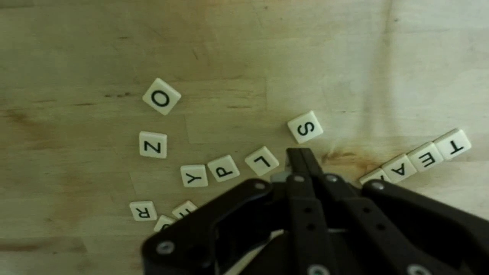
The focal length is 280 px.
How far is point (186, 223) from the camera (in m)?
0.096
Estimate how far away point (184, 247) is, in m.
0.086
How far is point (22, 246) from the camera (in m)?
0.263
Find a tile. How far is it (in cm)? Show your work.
Location: (262, 161)
Endpoints: (252, 169), (272, 154)
Size in the image = √((272 - 252)² + (169 - 154)²) = 25 px
Physical size ≈ 1.9 cm
Depth = focal length · physical size / size in the image = 280 · 1.9 / 25 = 21.3 cm
